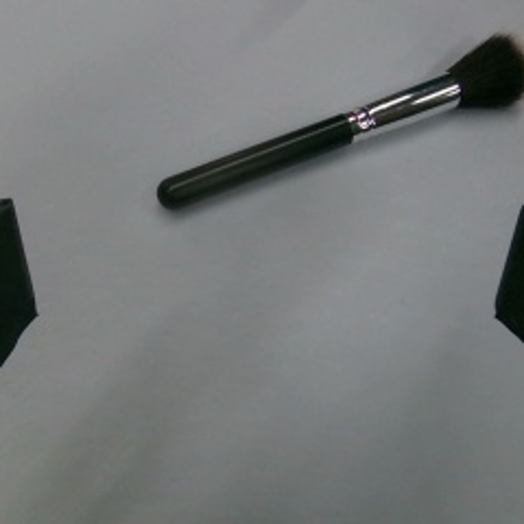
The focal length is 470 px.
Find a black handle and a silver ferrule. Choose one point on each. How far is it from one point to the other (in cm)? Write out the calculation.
Black handle: pixel (201, 182), depth ≈ 16.8 cm
Silver ferrule: pixel (433, 97), depth ≈ 18.0 cm
Gap in the image plane ≈ 9.4 cm
Depth gap = 18.0 − 16.8 = 1.2 cm
Straight-line distance = √(gap in the image plane² + depth gap²) = √(9.4² + 1.2²) = 9.5 cm
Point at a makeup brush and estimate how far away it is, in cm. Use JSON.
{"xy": [483, 81], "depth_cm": 18.0}
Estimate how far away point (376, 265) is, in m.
0.169
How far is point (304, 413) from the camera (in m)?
0.154
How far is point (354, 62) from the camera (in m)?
0.192
